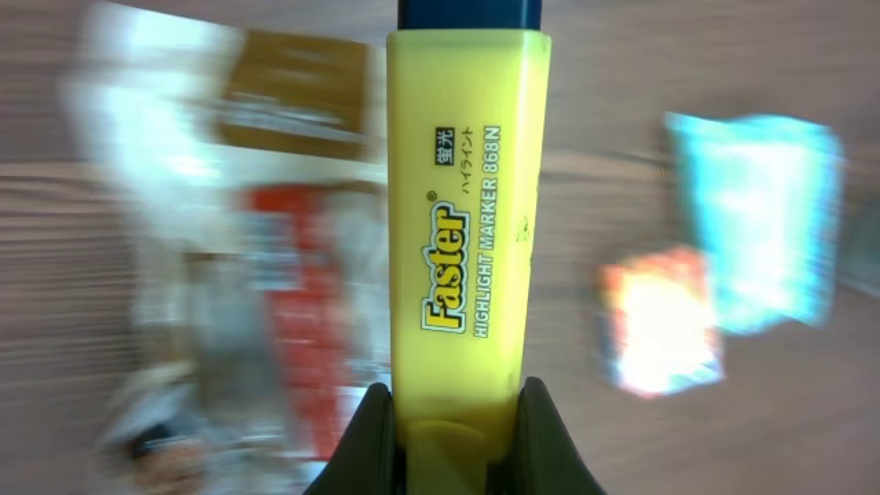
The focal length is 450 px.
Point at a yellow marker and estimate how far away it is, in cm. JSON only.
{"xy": [465, 73], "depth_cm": 6.1}
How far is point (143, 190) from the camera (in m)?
0.182
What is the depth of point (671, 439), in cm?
28.7
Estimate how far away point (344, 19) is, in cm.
20.6
